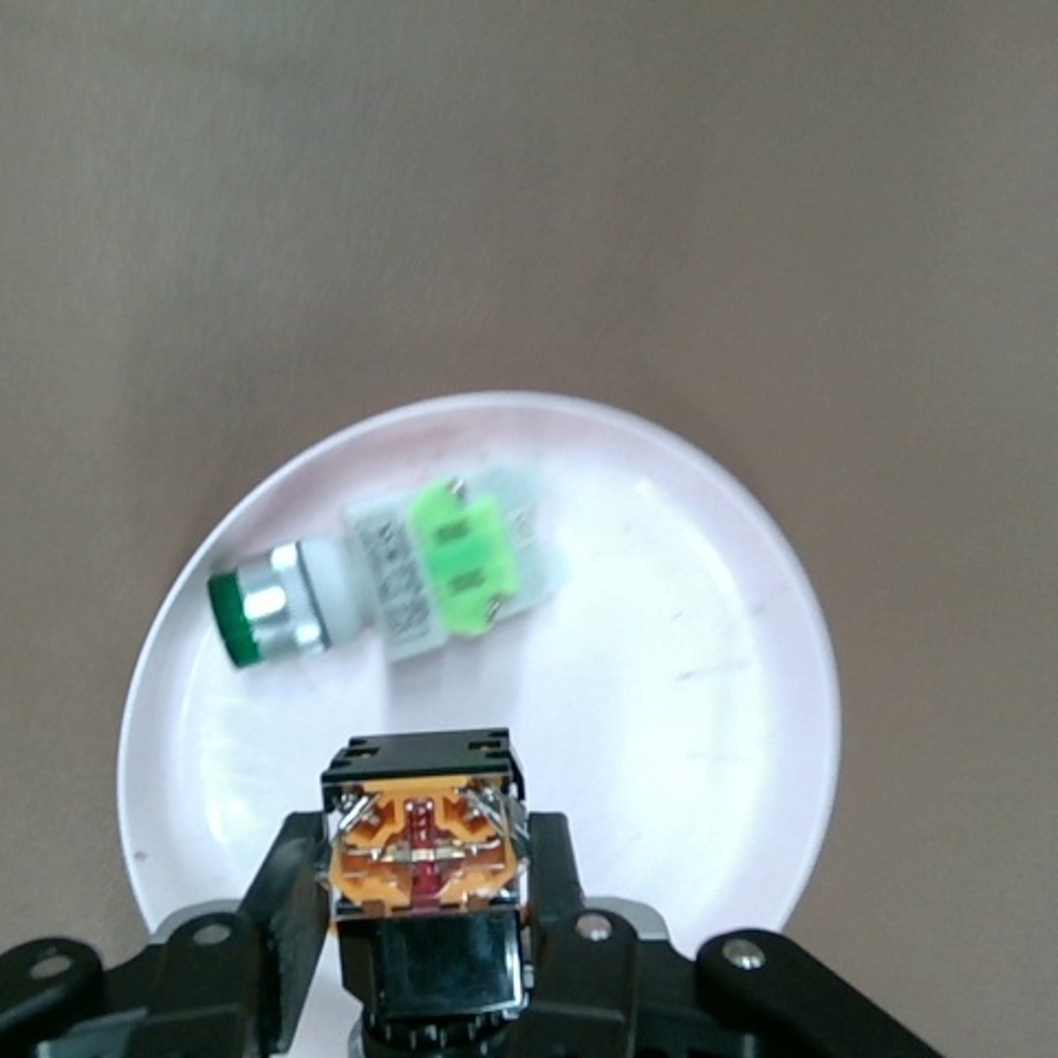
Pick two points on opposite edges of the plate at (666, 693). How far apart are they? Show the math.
Actual span ≈ 17.9 cm
Edges: (142, 650), (833, 684)
Span in the image = √((833 − 142)² + (684 − 650)²) = 692 px
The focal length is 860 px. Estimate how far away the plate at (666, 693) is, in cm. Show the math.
Distance from the camera = focal length × actual span / span in the image = 860 × 17.9 / 692 = 22.2 cm
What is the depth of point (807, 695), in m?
0.236
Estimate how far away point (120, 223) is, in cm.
20.2
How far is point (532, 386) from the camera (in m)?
0.227
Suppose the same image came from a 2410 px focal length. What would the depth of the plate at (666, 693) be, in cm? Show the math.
Distance from the camera = focal length × actual span / span in the image = 2410 × 17.9 / 692 = 62.3 cm
